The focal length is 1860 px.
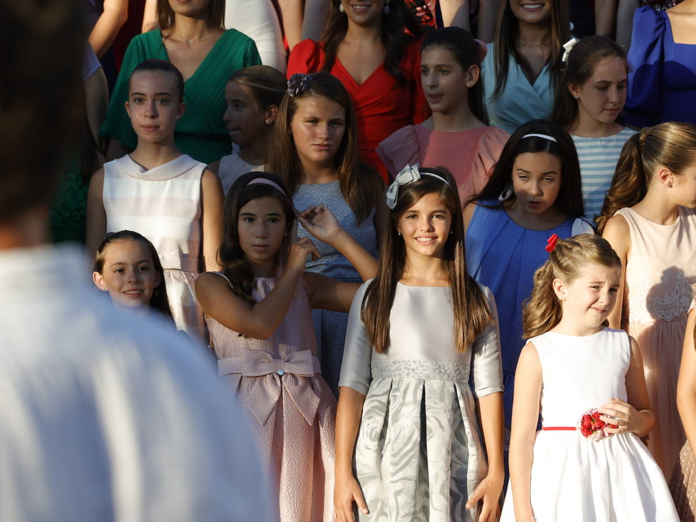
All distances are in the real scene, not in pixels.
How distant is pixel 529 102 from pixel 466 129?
0.55m

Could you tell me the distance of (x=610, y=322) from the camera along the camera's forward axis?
754cm

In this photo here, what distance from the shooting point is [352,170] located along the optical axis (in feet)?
28.4

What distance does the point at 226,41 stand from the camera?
10307 millimetres

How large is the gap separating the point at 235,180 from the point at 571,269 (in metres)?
1.92

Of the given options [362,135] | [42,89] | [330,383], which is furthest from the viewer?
[362,135]

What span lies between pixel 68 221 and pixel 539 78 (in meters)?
2.58

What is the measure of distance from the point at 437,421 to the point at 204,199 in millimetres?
2279

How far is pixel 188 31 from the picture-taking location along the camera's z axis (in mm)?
10409

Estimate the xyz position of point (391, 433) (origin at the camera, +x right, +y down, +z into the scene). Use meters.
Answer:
(0.16, 0.64, 6.85)

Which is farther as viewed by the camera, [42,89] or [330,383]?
[330,383]

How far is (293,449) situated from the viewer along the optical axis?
714 centimetres

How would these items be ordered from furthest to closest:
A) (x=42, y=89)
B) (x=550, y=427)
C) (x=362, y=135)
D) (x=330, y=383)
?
(x=362, y=135) → (x=330, y=383) → (x=550, y=427) → (x=42, y=89)

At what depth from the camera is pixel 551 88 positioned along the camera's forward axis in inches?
379

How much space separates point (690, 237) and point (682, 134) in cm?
46

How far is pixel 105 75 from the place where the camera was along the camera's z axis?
10841 millimetres

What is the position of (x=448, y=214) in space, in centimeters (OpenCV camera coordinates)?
(40, -19, 743)

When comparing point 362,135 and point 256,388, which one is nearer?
point 256,388

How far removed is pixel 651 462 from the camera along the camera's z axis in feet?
21.3

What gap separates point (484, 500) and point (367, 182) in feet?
7.64

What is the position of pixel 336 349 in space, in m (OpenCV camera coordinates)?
(-0.05, 0.39, 8.27)

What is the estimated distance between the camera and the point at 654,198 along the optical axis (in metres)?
8.08

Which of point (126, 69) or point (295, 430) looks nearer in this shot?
point (295, 430)
